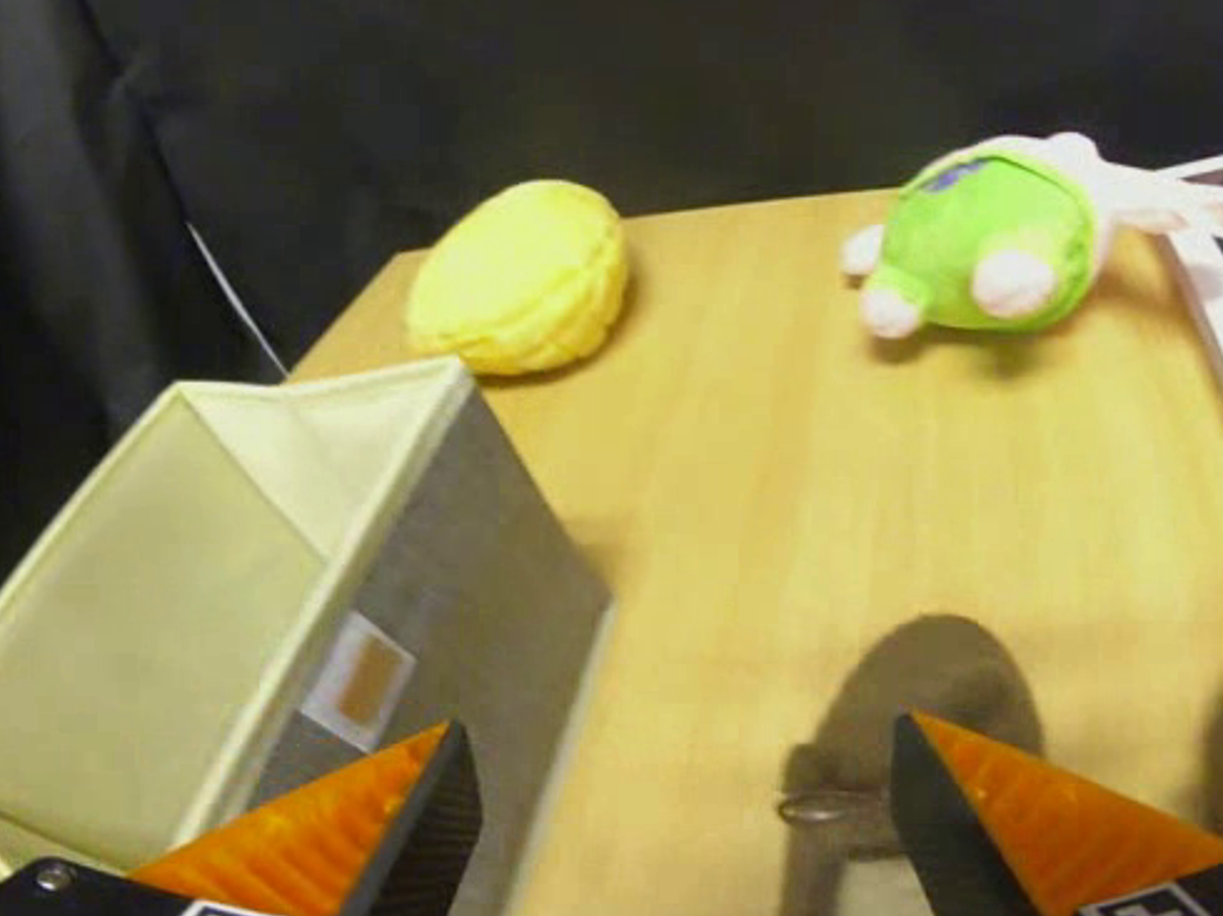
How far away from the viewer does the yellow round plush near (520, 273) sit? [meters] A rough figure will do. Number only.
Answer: 0.51
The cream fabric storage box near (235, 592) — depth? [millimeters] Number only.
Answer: 369
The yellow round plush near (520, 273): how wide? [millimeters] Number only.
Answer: 150
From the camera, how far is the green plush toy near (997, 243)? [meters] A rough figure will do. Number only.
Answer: 0.38
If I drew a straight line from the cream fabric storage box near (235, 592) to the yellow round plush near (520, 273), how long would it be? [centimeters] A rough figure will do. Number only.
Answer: 28
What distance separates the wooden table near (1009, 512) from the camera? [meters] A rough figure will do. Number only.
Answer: 0.37
